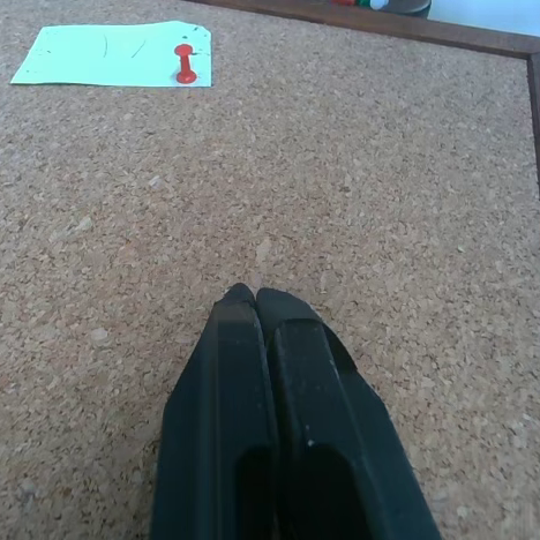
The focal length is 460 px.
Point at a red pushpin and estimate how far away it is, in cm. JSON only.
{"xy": [185, 68], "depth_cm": 17.3}
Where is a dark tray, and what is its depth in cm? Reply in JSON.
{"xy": [402, 4], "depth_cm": 21.8}
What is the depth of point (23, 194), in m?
0.132
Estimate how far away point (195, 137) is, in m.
0.150
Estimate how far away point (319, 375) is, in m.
0.069
